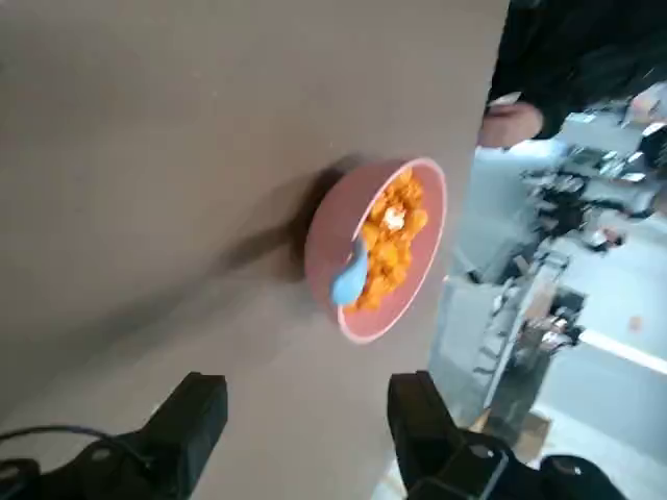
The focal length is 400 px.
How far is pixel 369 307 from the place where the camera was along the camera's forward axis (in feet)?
1.044

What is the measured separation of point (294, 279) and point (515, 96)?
0.851m

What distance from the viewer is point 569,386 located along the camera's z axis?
5.147 meters

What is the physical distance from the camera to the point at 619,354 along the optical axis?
5.462 meters

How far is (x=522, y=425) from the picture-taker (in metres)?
2.478

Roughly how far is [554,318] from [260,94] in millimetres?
2483

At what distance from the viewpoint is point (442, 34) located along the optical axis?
0.342 meters

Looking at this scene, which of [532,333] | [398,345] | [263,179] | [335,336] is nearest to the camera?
[263,179]

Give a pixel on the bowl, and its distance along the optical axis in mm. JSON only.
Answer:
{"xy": [377, 251], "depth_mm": 295}

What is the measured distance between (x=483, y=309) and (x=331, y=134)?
2253 mm

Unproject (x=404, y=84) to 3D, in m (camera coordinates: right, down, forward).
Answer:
(0.055, -0.136, 0.322)

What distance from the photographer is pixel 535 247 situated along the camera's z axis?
6572mm

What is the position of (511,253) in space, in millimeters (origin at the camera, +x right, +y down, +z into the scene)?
(2545, -11, 5864)

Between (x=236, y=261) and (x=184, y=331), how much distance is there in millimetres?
48

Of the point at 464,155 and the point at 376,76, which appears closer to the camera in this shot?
the point at 376,76

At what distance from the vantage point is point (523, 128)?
87.7cm

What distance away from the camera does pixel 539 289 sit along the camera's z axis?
2.308 m

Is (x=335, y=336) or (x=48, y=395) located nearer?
(x=48, y=395)
